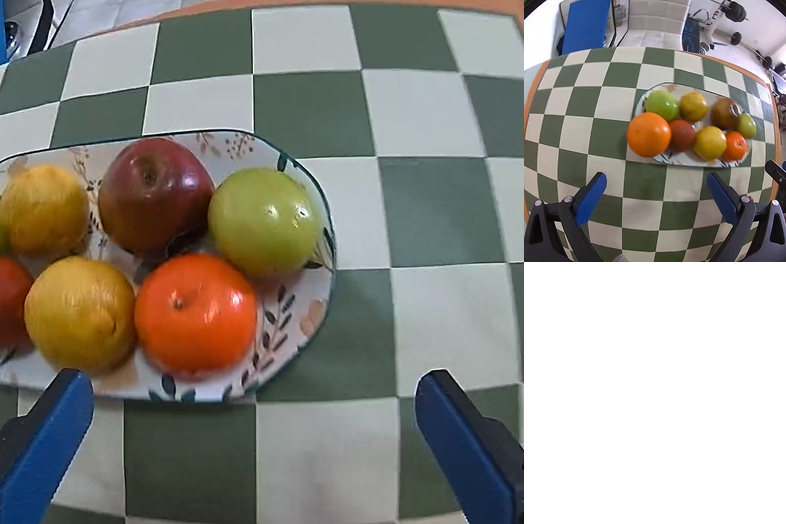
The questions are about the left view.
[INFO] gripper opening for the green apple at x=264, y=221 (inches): 2
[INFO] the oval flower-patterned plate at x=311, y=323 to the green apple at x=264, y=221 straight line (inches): 2
